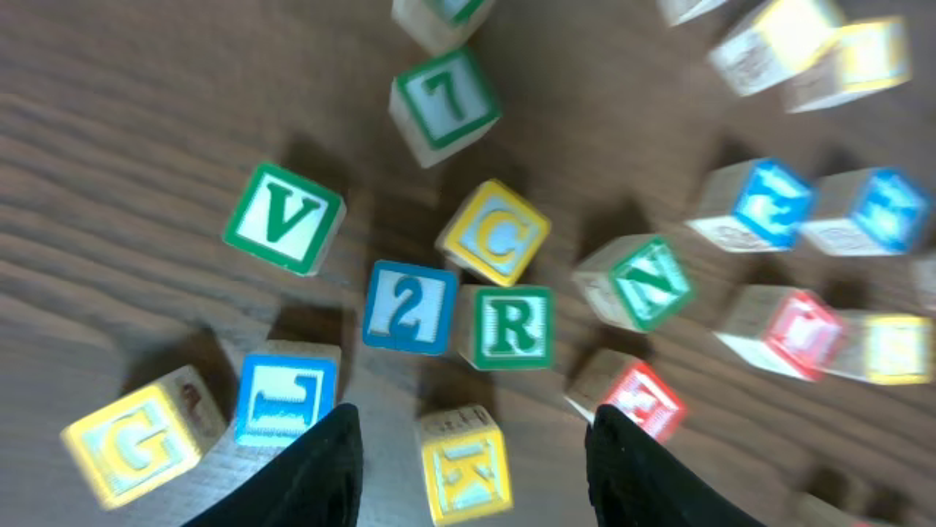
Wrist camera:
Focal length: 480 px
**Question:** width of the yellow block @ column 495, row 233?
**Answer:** About 31 mm

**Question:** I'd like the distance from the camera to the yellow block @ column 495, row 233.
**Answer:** About 174 mm

